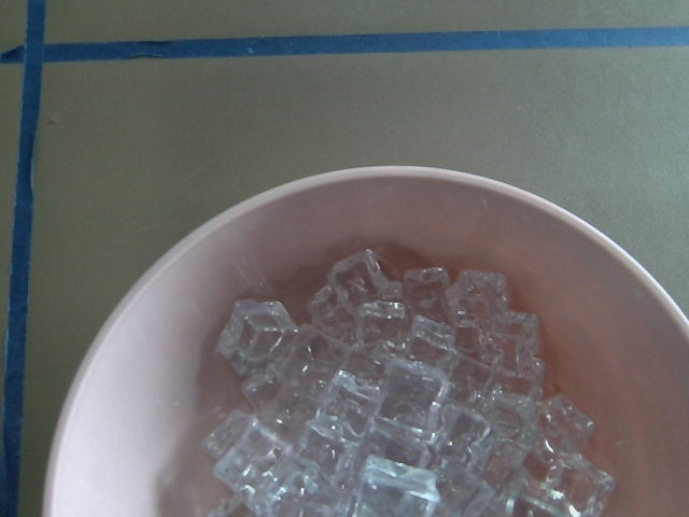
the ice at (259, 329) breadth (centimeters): 3
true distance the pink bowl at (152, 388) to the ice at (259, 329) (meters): 0.05
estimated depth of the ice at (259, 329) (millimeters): 201
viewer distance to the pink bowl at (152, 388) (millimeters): 179
